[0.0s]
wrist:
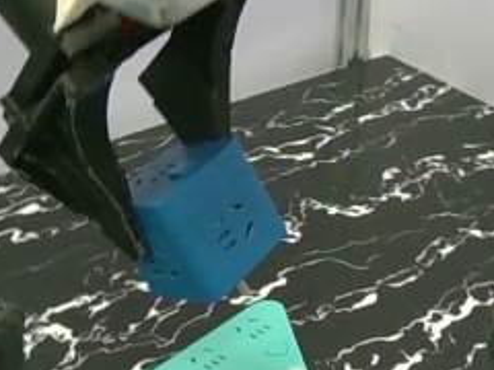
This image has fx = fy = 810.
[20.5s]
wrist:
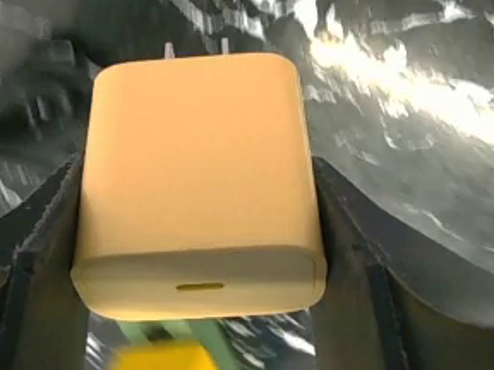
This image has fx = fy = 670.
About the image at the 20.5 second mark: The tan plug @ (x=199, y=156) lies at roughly twelve centimetres from the camera.
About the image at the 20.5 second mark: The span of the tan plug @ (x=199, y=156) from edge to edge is four centimetres.
